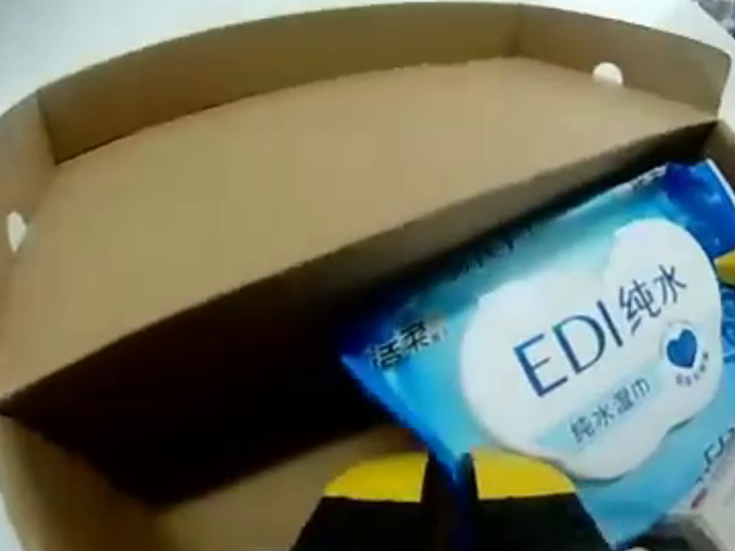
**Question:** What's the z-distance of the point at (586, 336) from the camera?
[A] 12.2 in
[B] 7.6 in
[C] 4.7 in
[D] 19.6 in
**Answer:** [C]

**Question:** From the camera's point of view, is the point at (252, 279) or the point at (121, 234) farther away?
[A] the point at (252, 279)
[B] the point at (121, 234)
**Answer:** [B]

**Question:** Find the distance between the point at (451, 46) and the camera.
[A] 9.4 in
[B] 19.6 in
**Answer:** [A]

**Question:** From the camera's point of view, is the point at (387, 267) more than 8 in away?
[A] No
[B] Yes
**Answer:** [A]

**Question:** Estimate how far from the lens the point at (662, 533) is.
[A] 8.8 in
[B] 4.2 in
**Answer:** [B]

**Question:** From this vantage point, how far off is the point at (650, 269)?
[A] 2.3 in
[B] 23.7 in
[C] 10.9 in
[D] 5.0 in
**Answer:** [D]

